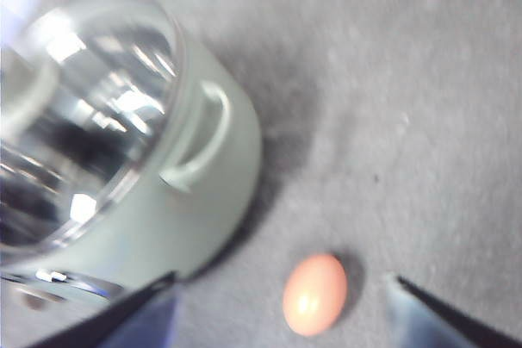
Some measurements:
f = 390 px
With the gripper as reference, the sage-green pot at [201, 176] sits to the left.
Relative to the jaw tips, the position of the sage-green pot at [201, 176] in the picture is higher.
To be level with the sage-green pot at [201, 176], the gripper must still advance 14 centimeters.
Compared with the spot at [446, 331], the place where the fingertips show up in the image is higher.
